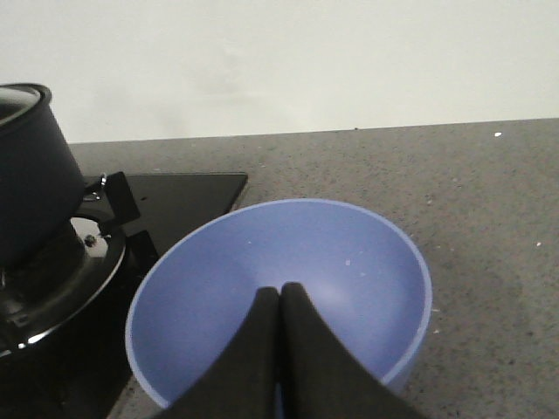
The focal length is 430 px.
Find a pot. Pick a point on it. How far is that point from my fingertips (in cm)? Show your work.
Where the fingertips would meet: pixel (285, 316), depth: about 11.7 cm
Pot: pixel (41, 181), depth: about 28.7 cm
Forward = object depth - fingertip depth = 28.7 - 11.7 = 17.0 cm
Right of the fingertips: about -16.1 cm
Down from the fingertips: about -4.5 cm
Distance = sqrt(forward^2 + right^2 + down^2) = sqrt(17.0^2 + (-16.1)^2 + (-4.5)^2) = 23.8 cm
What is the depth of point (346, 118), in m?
0.508
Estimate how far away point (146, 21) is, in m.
0.491
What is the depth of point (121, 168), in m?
0.523
